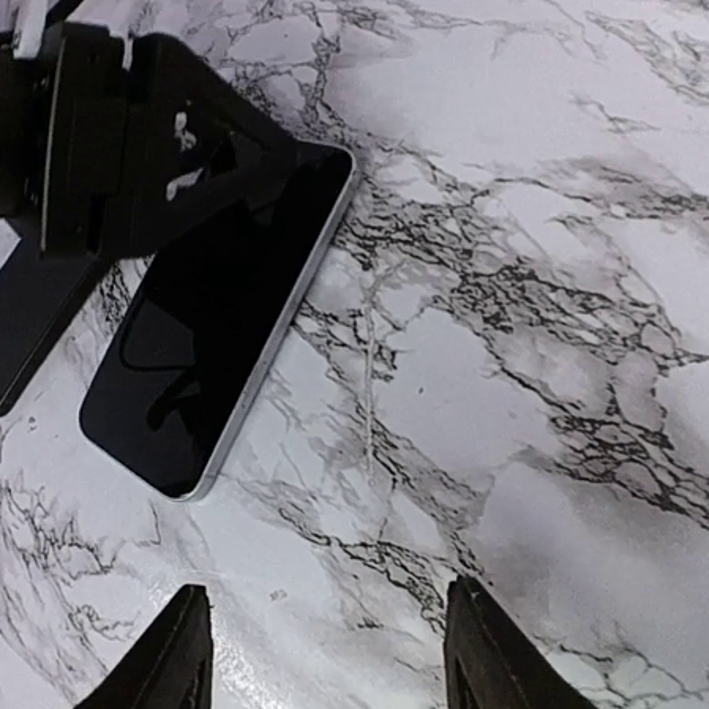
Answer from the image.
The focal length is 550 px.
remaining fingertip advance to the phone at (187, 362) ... 11.6 cm
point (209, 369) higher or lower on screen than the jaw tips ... higher
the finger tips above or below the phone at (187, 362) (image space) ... below
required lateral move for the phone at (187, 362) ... left
